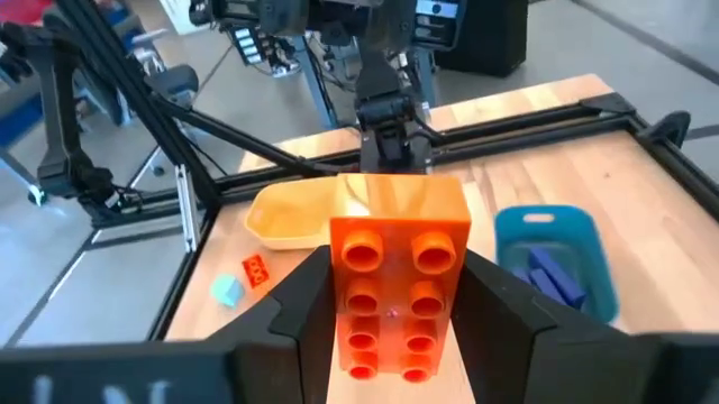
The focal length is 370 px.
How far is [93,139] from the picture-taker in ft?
11.241

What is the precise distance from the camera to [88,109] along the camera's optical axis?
3.651 meters

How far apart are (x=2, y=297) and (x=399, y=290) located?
9.235 ft

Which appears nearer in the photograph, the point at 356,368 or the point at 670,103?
the point at 356,368

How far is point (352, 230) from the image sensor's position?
79 millimetres

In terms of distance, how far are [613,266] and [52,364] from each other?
0.497m

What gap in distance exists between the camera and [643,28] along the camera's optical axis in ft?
7.950

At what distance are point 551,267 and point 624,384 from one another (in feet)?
1.340

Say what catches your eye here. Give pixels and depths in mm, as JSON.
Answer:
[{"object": "orange-red brick", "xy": [396, 285], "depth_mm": 86}]

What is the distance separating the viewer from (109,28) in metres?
0.496

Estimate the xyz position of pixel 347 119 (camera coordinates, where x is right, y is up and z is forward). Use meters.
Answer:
(-0.063, 0.469, 2.127)

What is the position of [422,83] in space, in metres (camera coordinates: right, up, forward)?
(0.379, 0.681, 2.128)

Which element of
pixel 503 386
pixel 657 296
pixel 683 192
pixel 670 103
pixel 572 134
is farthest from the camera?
pixel 670 103

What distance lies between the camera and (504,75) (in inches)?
92.38

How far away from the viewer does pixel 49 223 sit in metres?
2.476

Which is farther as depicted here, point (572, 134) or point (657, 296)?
point (572, 134)

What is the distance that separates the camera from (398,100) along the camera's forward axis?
0.553 metres

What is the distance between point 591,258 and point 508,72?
226.8 cm
